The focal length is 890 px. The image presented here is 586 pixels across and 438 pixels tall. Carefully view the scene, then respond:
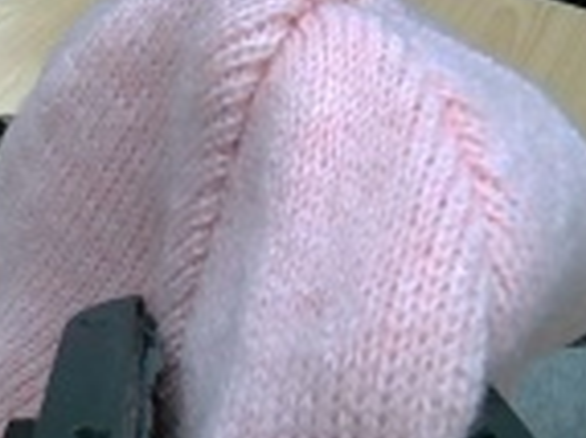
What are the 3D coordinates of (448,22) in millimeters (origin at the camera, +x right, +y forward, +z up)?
(78, 495, 100)

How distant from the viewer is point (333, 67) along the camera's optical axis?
0.315 feet

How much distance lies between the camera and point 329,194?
90mm

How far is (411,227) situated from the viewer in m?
0.088

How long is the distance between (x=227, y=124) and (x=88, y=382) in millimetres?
31

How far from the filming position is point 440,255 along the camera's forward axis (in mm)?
86

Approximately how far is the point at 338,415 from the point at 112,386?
2.1 centimetres

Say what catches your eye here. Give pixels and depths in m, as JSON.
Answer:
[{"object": "pink hat", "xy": [313, 243], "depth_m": 0.087}]

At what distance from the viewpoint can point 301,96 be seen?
9.4 centimetres

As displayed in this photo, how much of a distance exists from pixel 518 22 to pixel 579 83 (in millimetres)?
54

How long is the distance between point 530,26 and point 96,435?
1.498 ft

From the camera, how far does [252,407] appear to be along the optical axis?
0.268ft

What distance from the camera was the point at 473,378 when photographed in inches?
3.25

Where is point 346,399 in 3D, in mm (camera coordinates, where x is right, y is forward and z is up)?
(5, 80, -16)

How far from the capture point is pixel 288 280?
3.38 inches
